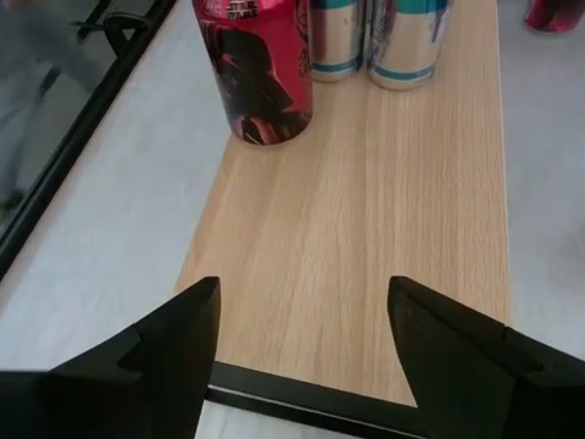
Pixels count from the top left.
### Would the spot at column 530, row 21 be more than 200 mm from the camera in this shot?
yes

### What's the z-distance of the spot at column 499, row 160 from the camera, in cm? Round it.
27 cm

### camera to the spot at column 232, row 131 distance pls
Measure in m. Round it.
0.29 m

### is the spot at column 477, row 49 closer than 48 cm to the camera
yes

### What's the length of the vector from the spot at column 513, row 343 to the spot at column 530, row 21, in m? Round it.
0.62 m

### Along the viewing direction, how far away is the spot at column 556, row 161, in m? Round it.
0.44 m

